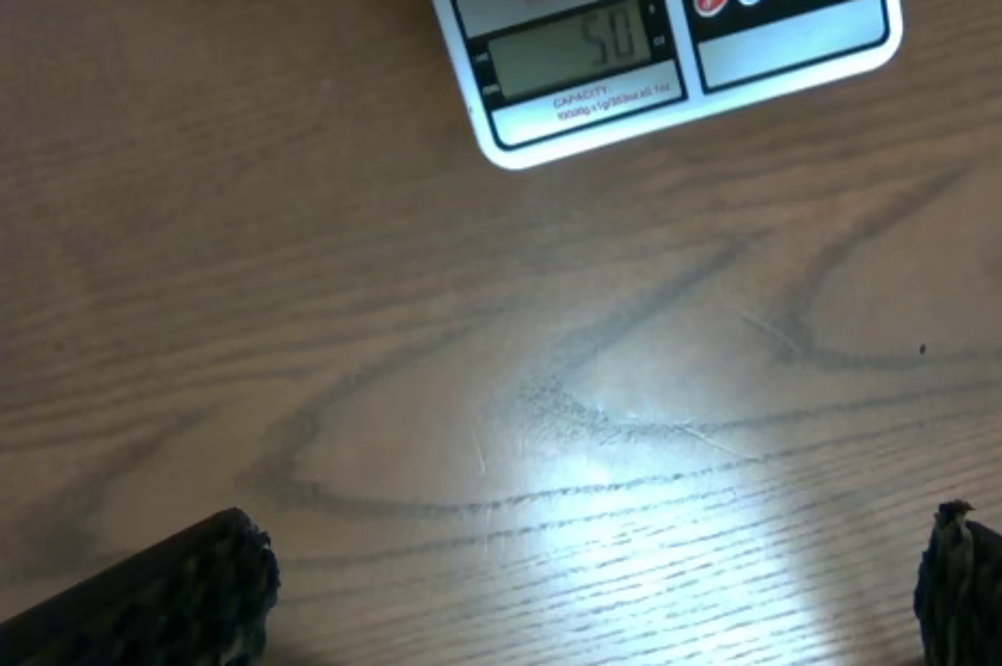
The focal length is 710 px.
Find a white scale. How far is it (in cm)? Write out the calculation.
Location: (628, 31)
Edges: (449, 46), (897, 46)
Apparent size = 897 − 449 = 448 px
Real size ≈ 15.3 cm
Depth = focal length × real size ÷ apparent size = 710 × 15.3 ÷ 448 = 24.2 cm
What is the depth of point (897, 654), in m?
0.295
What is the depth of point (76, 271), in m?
0.257
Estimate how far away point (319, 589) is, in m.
0.281
